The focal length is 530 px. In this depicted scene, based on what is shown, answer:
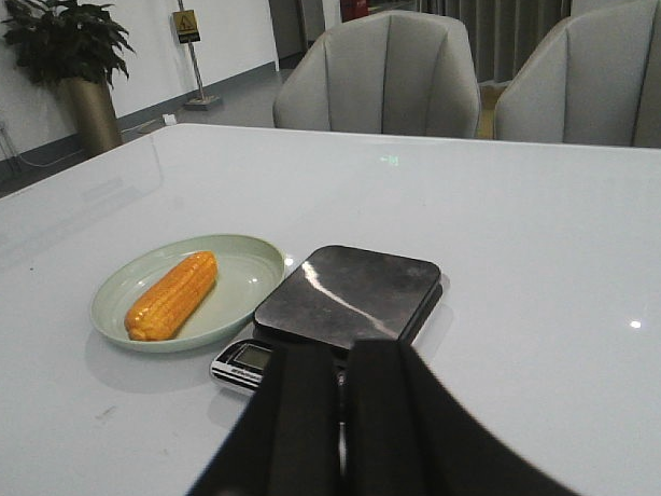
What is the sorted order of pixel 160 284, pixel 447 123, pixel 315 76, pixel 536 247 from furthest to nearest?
pixel 315 76 > pixel 447 123 > pixel 536 247 > pixel 160 284

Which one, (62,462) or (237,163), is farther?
(237,163)

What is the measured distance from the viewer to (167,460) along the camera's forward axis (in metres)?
0.39

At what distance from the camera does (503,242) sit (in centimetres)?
60.0

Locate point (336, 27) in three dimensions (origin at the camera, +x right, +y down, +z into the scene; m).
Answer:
(0.014, -0.525, 1.259)

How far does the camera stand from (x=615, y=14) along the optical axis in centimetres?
101.0

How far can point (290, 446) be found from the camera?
0.260 ft

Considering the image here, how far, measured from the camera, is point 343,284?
492mm

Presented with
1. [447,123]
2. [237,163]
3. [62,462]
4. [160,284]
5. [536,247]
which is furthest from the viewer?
[447,123]

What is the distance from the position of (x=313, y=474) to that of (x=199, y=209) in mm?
734

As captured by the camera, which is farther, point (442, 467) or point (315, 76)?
point (315, 76)

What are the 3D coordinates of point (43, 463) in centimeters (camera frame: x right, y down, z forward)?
(-21.4, 16.0, 40.2)

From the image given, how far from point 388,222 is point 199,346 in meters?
0.29

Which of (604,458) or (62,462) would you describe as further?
(62,462)

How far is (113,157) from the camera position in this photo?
104.7 centimetres

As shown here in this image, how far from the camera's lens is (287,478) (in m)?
0.07

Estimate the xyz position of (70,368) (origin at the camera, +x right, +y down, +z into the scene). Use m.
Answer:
(-0.240, 0.111, 0.496)

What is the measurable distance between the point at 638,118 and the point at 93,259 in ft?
3.26

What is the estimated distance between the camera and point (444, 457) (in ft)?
0.24

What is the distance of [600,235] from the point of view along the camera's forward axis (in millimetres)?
588

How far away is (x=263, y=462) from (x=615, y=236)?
1.968ft

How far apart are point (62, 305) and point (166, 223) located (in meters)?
0.20

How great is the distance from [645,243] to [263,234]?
1.429 ft
